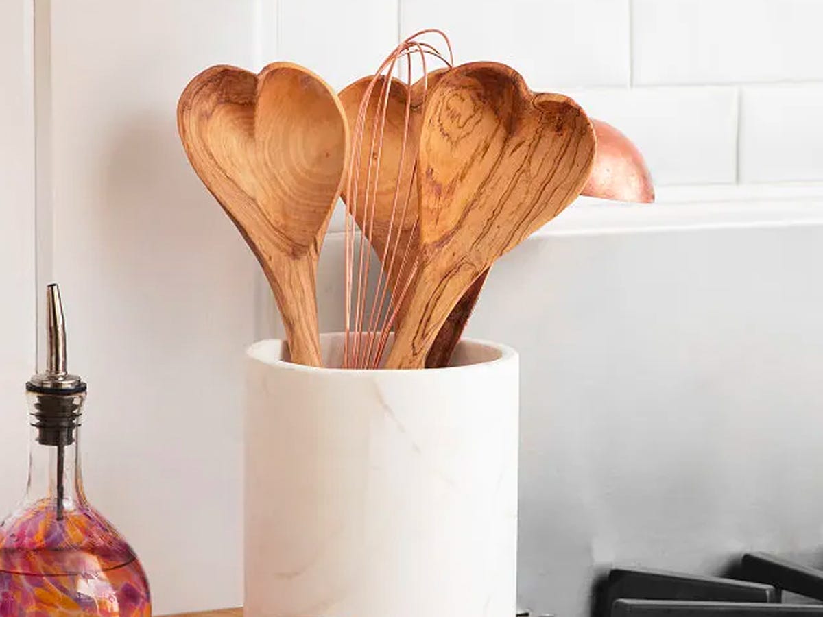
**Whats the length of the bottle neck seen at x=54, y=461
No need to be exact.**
Around 5cm

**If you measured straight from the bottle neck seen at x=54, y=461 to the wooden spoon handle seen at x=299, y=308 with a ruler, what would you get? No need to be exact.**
Around 13cm

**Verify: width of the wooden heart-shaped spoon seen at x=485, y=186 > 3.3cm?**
Yes

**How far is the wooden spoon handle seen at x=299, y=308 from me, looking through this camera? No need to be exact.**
Around 96cm

